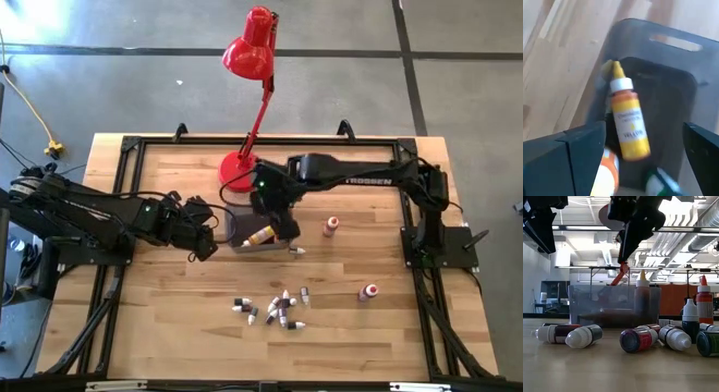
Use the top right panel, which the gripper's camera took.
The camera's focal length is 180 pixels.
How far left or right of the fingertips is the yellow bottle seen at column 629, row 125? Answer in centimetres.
left 1.1 centimetres
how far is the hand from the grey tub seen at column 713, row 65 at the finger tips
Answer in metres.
0.202 metres
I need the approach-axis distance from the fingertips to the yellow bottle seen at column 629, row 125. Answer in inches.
3.3 inches
